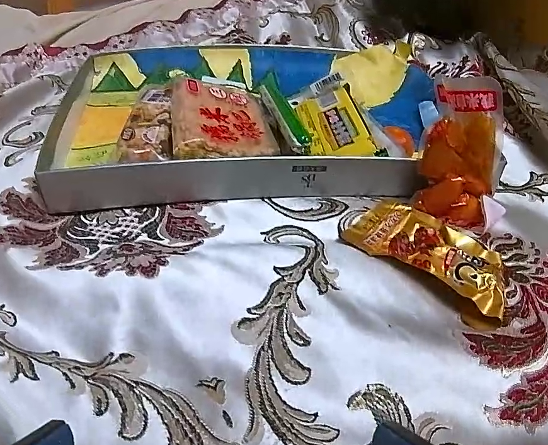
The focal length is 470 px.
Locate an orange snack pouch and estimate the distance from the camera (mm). (462, 152), 307 millimeters
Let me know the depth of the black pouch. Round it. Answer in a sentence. I'd need a view that shows the black pouch, and this one doesn't.
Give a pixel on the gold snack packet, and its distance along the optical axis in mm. (434, 252), 266 millimeters
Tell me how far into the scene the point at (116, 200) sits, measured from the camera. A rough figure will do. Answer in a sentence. The picture puts the point at (116, 200) at a depth of 315 millimeters.
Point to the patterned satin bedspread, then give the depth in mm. (156, 329), 221 millimeters
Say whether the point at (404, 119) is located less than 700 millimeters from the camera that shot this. Yes
